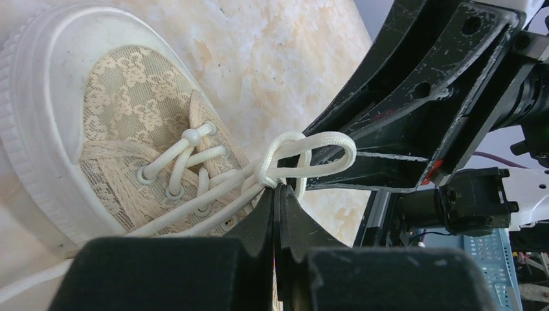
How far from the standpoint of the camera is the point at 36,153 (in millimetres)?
115

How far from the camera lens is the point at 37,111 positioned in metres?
0.112

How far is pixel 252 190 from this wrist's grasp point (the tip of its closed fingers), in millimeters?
23

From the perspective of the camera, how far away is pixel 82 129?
11.6cm

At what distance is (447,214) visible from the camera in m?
0.403

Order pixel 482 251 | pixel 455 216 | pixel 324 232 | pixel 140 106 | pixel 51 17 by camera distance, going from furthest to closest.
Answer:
1. pixel 482 251
2. pixel 455 216
3. pixel 140 106
4. pixel 51 17
5. pixel 324 232

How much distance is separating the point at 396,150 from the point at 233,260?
0.145m

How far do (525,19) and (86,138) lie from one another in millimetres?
195

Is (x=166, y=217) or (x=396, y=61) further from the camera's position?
(x=396, y=61)

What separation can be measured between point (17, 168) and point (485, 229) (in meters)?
0.474

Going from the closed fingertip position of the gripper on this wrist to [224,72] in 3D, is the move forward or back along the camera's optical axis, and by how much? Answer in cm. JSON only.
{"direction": "forward", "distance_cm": 10.1}

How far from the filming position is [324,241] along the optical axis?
0.261 feet

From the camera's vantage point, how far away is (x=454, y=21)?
126 millimetres

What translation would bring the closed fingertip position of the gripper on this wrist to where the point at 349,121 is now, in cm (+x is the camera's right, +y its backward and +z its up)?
(3.9, -0.7, 3.8)

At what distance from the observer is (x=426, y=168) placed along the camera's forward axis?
0.525 ft

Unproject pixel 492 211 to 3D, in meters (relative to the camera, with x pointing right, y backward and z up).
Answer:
(0.275, -0.357, -0.072)

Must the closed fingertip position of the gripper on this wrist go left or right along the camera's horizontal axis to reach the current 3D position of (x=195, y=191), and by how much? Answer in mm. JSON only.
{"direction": "left", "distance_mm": 43}

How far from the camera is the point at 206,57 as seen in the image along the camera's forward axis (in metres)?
0.238

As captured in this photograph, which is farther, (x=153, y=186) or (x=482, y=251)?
(x=482, y=251)

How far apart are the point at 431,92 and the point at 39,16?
0.178 metres

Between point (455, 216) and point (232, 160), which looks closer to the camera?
point (232, 160)

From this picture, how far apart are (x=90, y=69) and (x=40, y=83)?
0.019m

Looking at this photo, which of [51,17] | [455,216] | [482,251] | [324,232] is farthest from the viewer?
[482,251]

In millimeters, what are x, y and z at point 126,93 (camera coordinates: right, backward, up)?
(-77, -140, 31)

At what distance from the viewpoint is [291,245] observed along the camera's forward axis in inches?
2.91

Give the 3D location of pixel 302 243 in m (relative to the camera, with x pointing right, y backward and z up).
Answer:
(0.006, -0.076, -0.024)

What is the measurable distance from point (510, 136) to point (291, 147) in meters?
0.704
